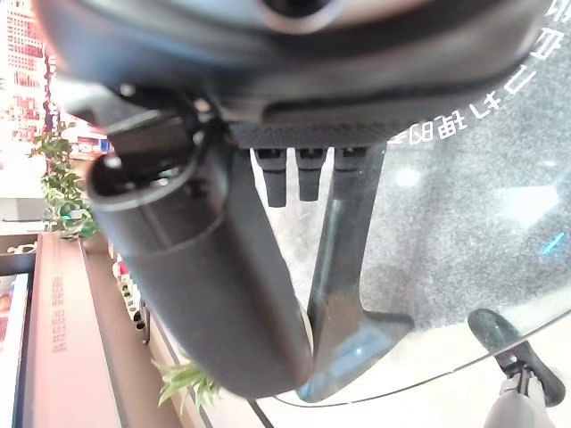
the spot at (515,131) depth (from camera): 8.9 inches
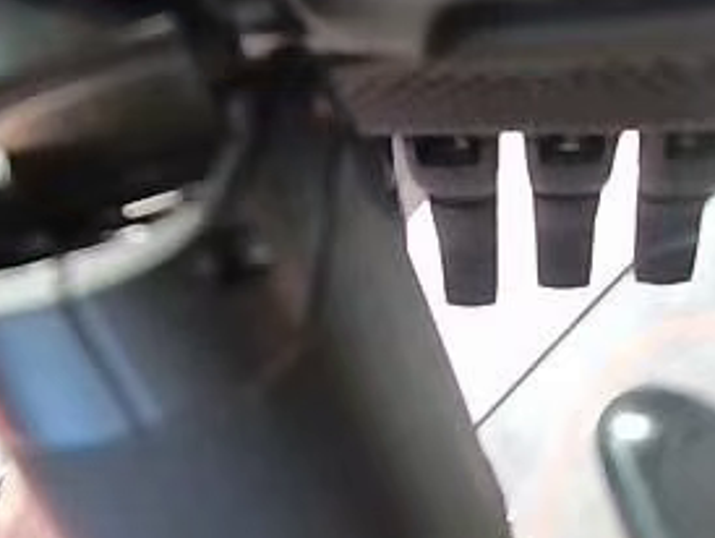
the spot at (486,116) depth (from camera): 2.8 inches
